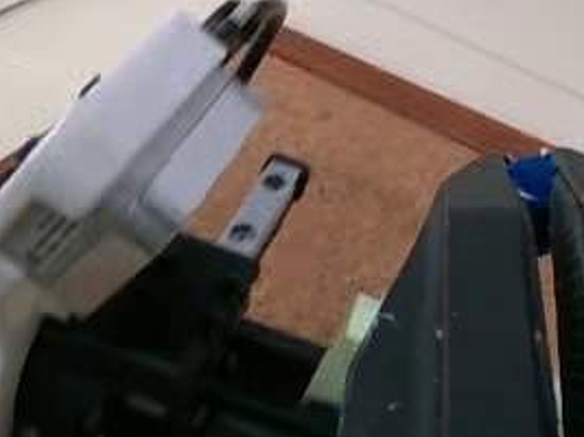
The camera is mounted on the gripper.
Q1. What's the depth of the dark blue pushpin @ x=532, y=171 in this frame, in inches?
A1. 3.6 in

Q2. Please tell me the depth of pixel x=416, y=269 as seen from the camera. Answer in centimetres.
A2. 7.5 cm

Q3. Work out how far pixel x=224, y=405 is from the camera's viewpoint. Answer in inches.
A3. 8.1 in

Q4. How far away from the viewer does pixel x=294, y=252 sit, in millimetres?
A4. 299 mm

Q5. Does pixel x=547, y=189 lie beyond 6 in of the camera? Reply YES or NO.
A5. NO

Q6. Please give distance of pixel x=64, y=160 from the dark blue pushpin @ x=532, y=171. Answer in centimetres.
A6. 8.1 cm

